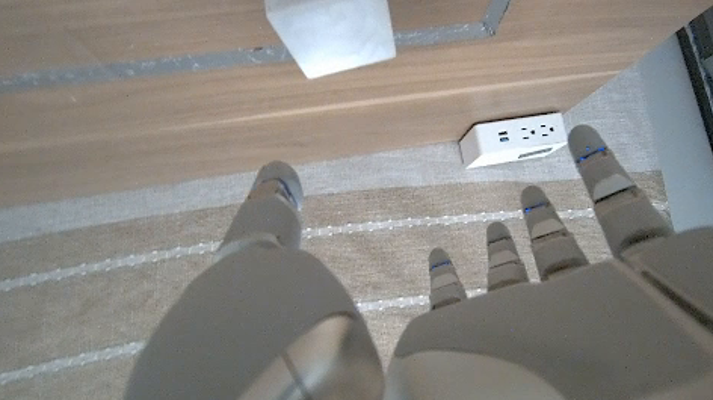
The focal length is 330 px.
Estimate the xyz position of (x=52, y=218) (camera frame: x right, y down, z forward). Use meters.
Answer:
(-0.386, 0.023, 0.493)

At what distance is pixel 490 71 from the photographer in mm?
314

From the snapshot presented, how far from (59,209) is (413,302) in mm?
477

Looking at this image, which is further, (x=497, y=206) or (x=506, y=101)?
(x=497, y=206)

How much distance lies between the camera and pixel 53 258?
48.3cm

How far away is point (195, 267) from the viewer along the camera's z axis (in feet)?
1.559

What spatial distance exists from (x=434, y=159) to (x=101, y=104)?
36.7 centimetres

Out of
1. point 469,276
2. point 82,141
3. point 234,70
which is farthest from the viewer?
point 469,276

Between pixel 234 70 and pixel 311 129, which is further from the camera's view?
pixel 311 129

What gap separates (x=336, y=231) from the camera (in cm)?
47.8

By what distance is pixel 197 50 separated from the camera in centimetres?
26.0

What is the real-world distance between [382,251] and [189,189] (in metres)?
0.275

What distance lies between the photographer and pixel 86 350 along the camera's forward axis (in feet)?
1.511

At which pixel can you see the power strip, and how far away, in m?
[518, 144], 0.408 m

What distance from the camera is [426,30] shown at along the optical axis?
0.256 meters

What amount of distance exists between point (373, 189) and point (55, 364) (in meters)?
0.439

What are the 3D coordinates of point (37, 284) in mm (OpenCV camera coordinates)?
(-393, 99, 477)

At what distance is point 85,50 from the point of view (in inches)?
9.85
